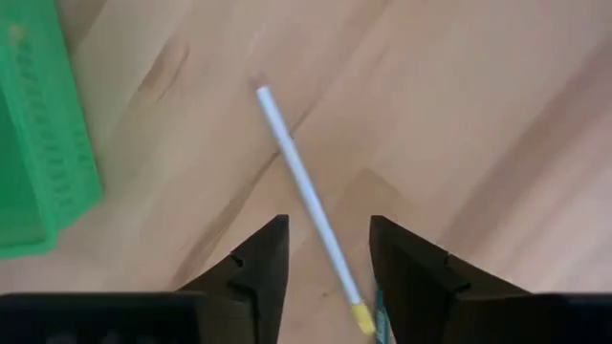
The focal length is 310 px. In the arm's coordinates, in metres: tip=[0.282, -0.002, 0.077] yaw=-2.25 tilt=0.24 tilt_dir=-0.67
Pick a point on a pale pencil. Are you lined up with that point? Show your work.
Pale pencil: pixel (306, 201)
Spot straight below the gripper: (320, 188)
Offset right in the picture ≈ -0.009 m
Offset up in the picture ≈ -0.008 m
Picture right, in the arm's axes = (cos(yaw), sin(yaw)) = (cos(-2.25), sin(-2.25)) = (-0.628, -0.778)
Picture up, in the arm's axes = (-sin(yaw), cos(yaw)) = (0.778, -0.628)
Move = offset right * picture right + offset up * picture up = -0.009 * (-0.628, -0.778) + (-0.008) * (0.778, -0.628) = (-0.001, 0.012) m
New position = tip + move = (0.282, -0.002) + (-0.001, 0.012) = (0.281, 0.010) m
Length of the move = sqrt((-0.001)^2 + 0.012^2) = 0.012 m
Lined up (within 0.02 m)? 0.012 < 0.02, so yes
